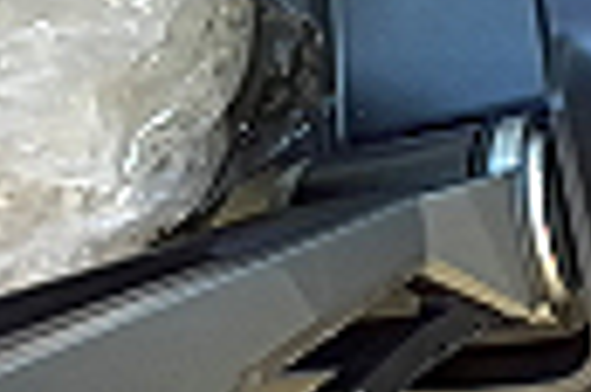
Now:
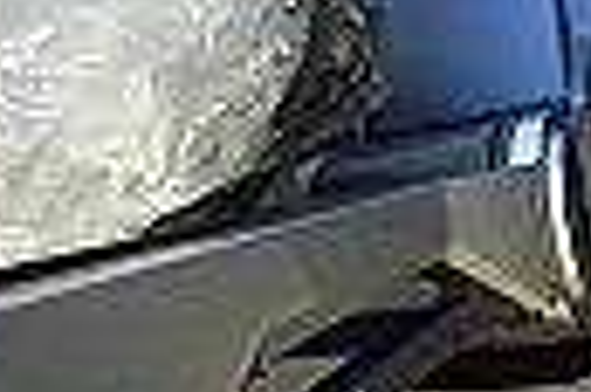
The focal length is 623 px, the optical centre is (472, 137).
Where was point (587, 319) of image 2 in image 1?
[567, 319]
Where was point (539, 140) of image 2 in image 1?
[518, 147]
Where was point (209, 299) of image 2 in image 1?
[172, 361]
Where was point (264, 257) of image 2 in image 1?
[225, 314]
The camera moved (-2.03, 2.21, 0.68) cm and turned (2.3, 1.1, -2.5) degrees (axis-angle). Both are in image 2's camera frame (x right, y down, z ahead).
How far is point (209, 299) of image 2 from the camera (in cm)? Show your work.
Same point in image 1: (172, 361)
Lens distortion: small
Corrected for the turn = (172, 361) rotated by (-2.3, -1.1, 2.5) degrees = (142, 378)
Shift in y = 378 - 299 = 79 px
Pixels from centre = 378 - 137 = 241 px
Depth = (focal length * move down - pixels from centre * move ahead) / shift = (623 * 2.21 - 241 * 0.68) / 79 = (1376.83 - 163.88) / 79 = 1212.95 / 79 = 15.4 cm
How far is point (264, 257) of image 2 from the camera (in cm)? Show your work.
Same point in image 1: (225, 314)
Lens distortion: small
Corrected for the turn = (225, 314) rotated by (-2.3, -1.1, 2.5) degrees = (200, 331)
Shift in y = 331 - 257 = 74 px
Pixels from centre = 331 - 137 = 194 px
Depth = (focal length * move down - pixels from centre * move ahead) / shift = (623 * 2.21 - 194 * 0.68) / 74 = (1376.83 - 131.92) / 74 = 1244.91 / 74 = 16.8 cm
